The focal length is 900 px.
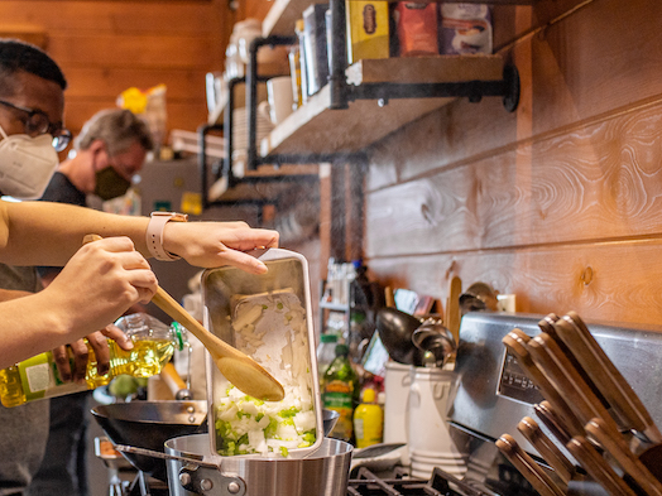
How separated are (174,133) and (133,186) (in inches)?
17.0

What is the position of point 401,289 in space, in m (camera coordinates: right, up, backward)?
(0.20, -0.12, -2.70)

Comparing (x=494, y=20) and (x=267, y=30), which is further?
(x=267, y=30)

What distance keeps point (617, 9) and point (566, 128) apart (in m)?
0.26

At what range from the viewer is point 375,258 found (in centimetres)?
307

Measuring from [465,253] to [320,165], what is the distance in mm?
1528

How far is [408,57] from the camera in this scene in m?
1.92

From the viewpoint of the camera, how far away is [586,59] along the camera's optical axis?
1731mm

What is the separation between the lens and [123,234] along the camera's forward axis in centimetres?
155

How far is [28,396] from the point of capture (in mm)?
1675

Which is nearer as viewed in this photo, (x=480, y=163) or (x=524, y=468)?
(x=524, y=468)

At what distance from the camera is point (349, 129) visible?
8.58 ft

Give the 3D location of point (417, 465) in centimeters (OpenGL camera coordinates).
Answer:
(18, -46, -192)

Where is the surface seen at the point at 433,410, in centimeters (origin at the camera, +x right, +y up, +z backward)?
(21, -35, -194)

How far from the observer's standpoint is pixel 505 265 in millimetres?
2073

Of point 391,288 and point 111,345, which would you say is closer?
point 111,345

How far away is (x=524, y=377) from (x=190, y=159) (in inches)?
134

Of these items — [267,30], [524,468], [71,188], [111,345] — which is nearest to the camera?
[524,468]

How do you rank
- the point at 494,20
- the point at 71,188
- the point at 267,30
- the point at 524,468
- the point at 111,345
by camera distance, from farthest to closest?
the point at 71,188
the point at 267,30
the point at 494,20
the point at 111,345
the point at 524,468

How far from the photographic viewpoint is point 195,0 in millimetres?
5692

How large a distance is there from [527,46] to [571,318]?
114 cm

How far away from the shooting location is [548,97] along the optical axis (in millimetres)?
1871

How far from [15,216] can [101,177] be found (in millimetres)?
2435
